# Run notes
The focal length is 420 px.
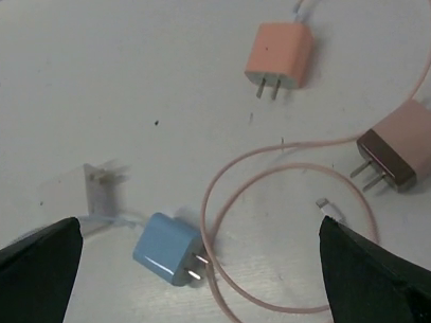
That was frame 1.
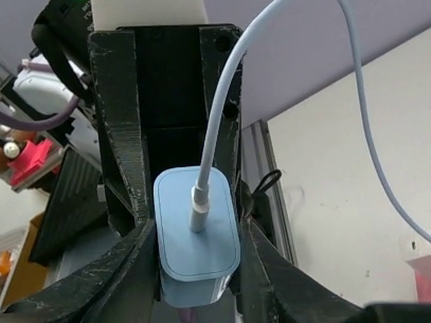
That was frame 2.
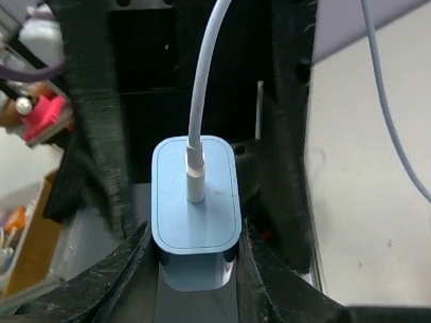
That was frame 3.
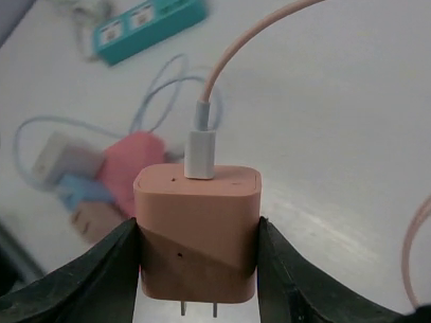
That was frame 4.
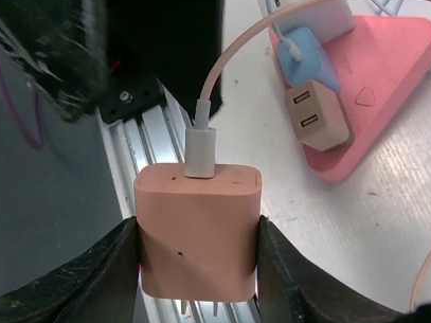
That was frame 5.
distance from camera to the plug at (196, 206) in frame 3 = 128 millimeters
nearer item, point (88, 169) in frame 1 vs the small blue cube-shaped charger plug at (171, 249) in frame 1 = the small blue cube-shaped charger plug at (171, 249) in frame 1
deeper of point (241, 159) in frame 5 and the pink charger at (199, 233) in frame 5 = point (241, 159) in frame 5
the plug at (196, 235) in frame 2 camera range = 141 millimeters
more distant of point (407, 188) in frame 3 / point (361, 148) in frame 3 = point (361, 148) in frame 3
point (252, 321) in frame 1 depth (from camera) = 288 millimeters
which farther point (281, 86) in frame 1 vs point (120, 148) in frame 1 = point (120, 148) in frame 1
